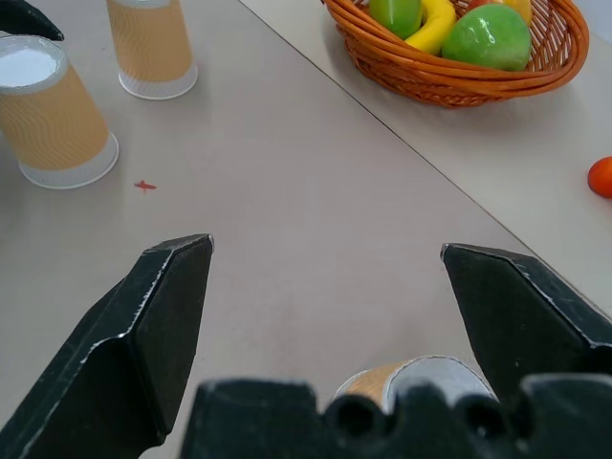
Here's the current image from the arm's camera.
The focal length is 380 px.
[request] Depth-wise, the surface at (44, 350) or the surface at (65, 185): which comes first?
1) the surface at (65, 185) 2) the surface at (44, 350)
[reply] 2
[request] How far from the camera would you say the surface at (17, 315) is?
1) 75.8 cm 2) 23.5 cm 3) 136.3 cm 4) 42.2 cm
[reply] 2
[request] distance camera the surface at (99, 278)
1) 14.1 cm 2) 25.4 cm
[reply] 2
